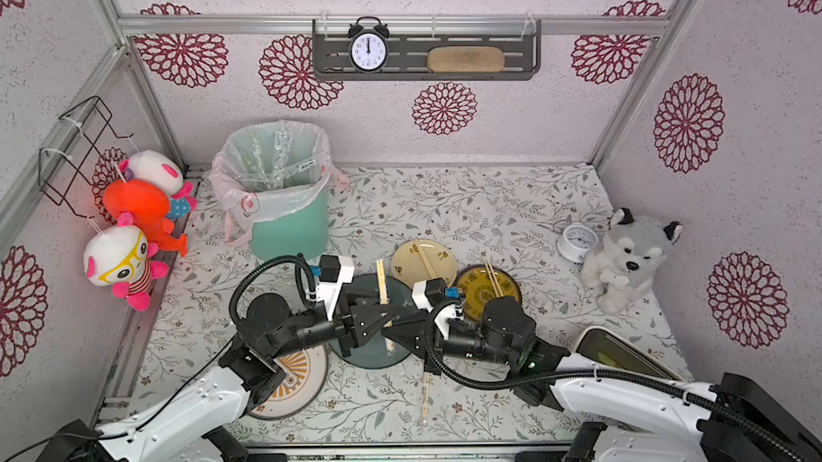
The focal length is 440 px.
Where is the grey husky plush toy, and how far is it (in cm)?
(620, 270), 86.3 cm
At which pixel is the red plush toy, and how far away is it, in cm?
(146, 201), 91.0 cm
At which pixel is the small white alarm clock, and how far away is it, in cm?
(577, 239), 103.6 cm
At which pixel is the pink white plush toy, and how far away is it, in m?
(149, 167), 0.954 m
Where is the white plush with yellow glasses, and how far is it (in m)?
(121, 258), 0.802 m
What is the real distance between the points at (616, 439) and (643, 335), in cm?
37.7
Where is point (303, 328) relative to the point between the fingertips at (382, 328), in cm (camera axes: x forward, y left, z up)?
-6.3, 11.8, 1.7
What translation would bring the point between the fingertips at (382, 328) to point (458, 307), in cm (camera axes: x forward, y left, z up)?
-6.3, -11.1, 4.8
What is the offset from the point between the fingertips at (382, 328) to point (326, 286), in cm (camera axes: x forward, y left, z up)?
-7.8, 8.3, 8.1
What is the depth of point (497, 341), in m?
0.62
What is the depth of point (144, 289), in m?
0.91
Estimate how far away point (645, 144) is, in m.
1.08
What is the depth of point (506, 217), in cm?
113.2
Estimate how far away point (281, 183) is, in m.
0.92
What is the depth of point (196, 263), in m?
1.04
